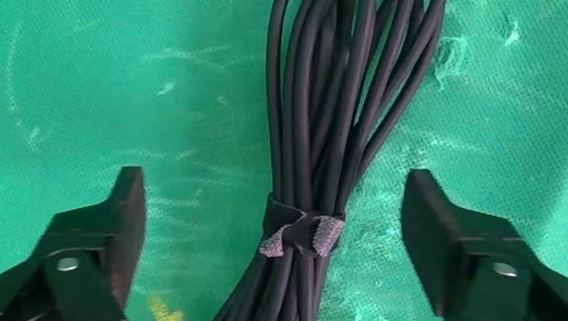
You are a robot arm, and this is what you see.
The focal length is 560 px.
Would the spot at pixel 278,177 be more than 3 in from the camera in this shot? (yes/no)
Yes.
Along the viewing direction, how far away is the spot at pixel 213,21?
6.9 in.
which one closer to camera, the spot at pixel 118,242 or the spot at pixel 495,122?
The spot at pixel 118,242.
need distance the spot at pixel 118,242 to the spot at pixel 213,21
3.2 in.
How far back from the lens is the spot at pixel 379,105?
6.4 in.
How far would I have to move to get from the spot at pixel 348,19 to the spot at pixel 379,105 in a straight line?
1.0 in.
